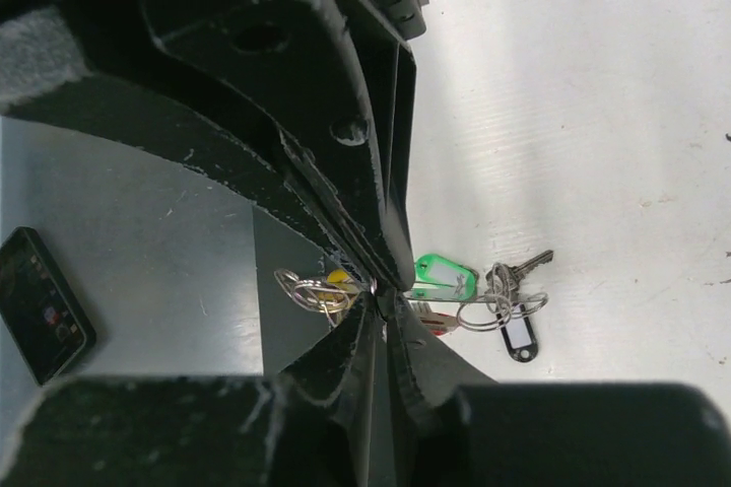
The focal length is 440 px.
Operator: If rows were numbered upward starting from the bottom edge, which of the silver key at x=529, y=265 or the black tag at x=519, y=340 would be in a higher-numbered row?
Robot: The silver key.
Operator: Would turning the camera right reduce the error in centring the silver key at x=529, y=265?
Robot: Yes.
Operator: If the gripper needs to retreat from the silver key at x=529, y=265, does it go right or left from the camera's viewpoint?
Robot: Left.
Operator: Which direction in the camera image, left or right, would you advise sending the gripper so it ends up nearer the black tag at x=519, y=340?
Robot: Right.
